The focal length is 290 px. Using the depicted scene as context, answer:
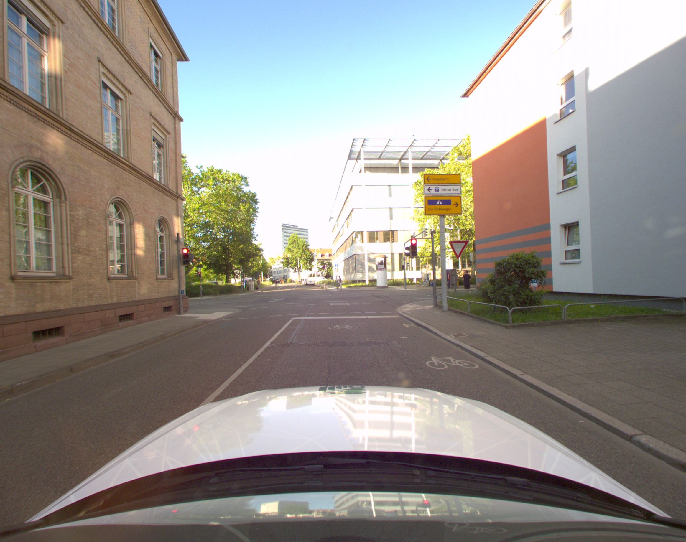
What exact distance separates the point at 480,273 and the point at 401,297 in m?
5.15

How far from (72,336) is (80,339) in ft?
0.75

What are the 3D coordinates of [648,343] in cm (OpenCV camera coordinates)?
(565, 133, 537)

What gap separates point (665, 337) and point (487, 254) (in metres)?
10.9

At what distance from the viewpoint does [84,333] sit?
8032mm

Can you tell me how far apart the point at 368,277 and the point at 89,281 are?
133 feet

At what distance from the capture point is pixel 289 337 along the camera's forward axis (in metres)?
7.32

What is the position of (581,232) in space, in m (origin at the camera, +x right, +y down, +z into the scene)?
(8.73, -1.40, 10.64)

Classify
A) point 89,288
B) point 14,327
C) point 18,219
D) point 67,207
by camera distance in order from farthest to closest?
point 89,288, point 67,207, point 18,219, point 14,327

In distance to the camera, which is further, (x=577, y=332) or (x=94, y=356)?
(x=577, y=332)

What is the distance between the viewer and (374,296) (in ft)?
70.3

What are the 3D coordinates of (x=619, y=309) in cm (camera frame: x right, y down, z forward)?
(760, 105, 797)

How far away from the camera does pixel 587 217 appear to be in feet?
34.2

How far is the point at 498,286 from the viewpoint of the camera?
31.5 ft

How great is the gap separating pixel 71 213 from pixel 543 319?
13.3 m

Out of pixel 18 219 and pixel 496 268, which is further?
pixel 496 268

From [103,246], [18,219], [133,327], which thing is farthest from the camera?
[133,327]

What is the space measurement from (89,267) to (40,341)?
257cm

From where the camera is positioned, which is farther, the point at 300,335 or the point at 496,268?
the point at 496,268

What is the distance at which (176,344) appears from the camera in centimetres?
752

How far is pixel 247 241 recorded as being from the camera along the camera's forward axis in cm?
3649

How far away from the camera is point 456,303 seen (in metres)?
11.7

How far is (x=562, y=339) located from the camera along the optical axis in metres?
5.99
